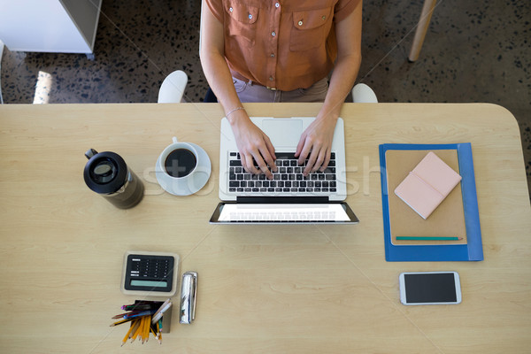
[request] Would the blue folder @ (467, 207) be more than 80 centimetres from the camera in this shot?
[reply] Yes.
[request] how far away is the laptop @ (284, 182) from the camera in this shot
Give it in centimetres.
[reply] 113.8 centimetres.
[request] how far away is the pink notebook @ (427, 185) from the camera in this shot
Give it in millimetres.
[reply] 1139 millimetres.
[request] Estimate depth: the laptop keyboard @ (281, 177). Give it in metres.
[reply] 1.143 metres.
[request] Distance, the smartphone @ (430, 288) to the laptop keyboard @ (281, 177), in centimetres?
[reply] 45.8 centimetres.
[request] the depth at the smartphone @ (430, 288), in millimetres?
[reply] 1081 millimetres.
